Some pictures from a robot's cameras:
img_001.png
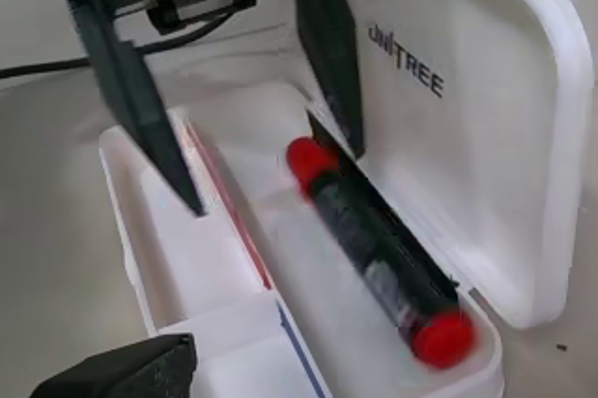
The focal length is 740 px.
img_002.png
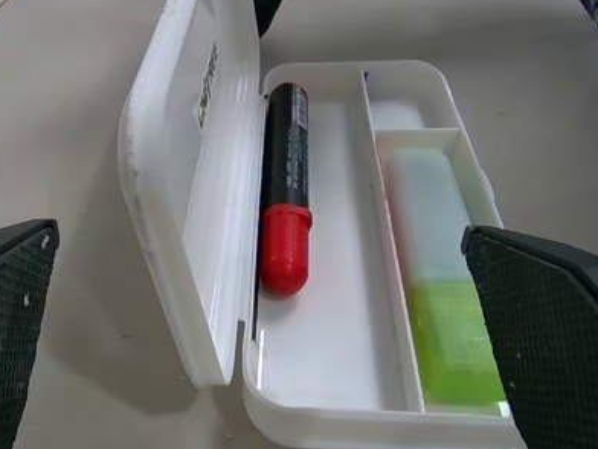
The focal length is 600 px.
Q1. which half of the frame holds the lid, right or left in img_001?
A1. right

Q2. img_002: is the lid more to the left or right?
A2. left

